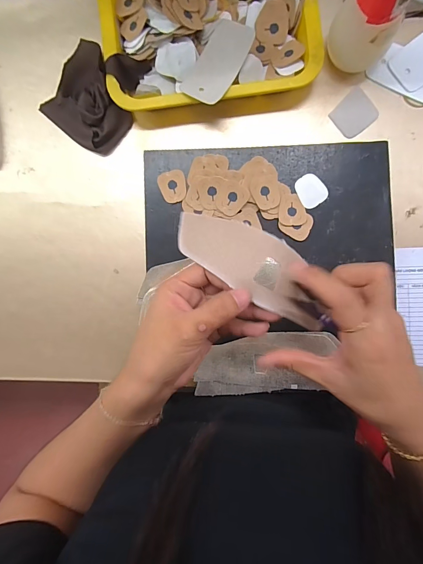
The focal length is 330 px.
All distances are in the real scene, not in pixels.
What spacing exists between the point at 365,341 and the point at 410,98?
1.158ft

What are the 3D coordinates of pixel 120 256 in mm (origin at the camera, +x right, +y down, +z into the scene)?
(-122, -34, 437)

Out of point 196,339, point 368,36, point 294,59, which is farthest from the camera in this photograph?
point 294,59

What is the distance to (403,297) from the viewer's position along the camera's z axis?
41.2cm

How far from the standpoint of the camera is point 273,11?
0.38m

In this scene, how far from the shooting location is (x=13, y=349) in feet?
1.49

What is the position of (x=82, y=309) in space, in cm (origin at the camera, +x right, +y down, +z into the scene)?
(-17.1, 3.6, 43.9)

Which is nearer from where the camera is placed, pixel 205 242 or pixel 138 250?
pixel 205 242

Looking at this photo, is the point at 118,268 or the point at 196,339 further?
the point at 118,268

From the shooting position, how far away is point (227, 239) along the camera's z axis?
0.853ft

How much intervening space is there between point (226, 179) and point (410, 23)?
313 mm

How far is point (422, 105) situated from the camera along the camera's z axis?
392mm

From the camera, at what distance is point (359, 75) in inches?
15.55

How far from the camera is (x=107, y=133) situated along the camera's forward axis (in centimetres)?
41.4

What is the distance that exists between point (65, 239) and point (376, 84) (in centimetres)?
44.8

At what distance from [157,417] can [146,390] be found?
6.1 centimetres

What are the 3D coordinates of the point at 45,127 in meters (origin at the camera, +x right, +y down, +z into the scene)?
(-0.219, -0.203, 0.423)

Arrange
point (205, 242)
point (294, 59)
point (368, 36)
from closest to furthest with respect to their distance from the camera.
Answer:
point (205, 242)
point (368, 36)
point (294, 59)

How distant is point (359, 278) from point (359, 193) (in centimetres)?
21.0

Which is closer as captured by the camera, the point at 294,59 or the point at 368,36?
the point at 368,36

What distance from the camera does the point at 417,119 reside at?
1.293 feet

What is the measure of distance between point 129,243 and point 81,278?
79 mm

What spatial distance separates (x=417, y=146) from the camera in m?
0.40
